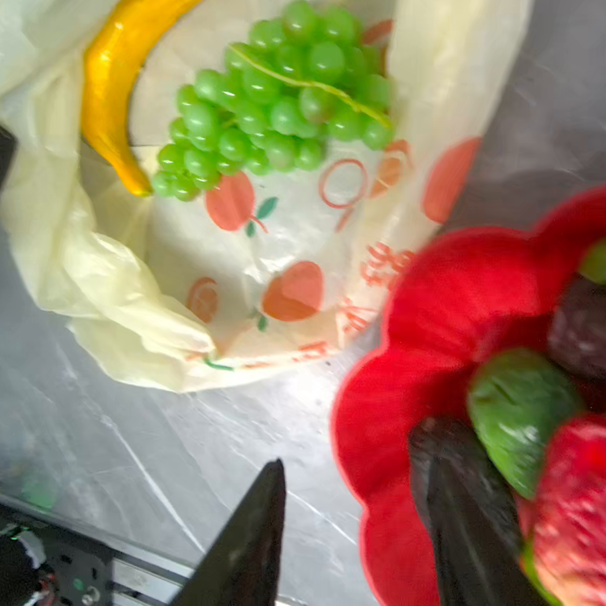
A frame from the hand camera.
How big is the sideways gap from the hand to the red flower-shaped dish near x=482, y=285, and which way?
right by 0.073 m
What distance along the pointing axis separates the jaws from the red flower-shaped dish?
0.113 m
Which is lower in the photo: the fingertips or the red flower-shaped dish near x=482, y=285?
the fingertips
